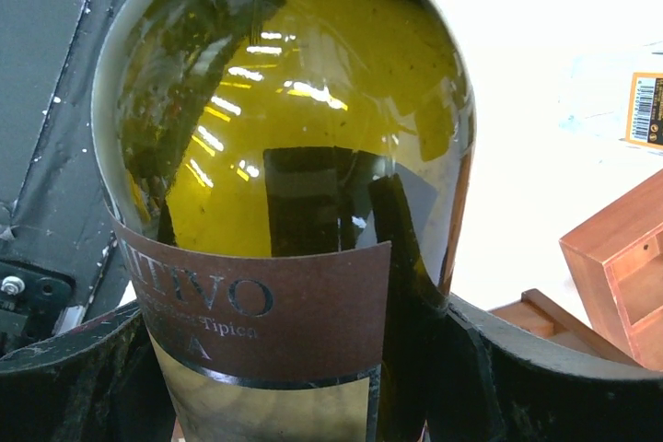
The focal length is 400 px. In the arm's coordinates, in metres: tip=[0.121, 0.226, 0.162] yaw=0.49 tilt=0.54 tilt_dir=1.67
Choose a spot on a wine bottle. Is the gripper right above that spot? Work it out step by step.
Wine bottle: at (284, 108)
Where the gripper would land: (304, 278)
Error right in the image: about -0.016 m
Error up in the image: about 0.068 m
Image right, in the arm's axes = (cos(yaw), sin(yaw)) = (cos(0.49), sin(0.49)) = (0.882, 0.471)
Image up, in the arm's axes = (-sin(yaw), cos(yaw)) = (-0.471, 0.882)
Move = error right * image right + error up * image up = -0.016 * (0.882, 0.471) + 0.068 * (-0.471, 0.882) = (-0.046, 0.052) m
Goal = tip + move = (0.121, 0.226) + (-0.046, 0.052) = (0.075, 0.278) m
Distance to move = sqrt((-0.046)^2 + 0.052^2) = 0.069 m
Lined up (within 0.02 m)? 0.069 >= 0.02, so no
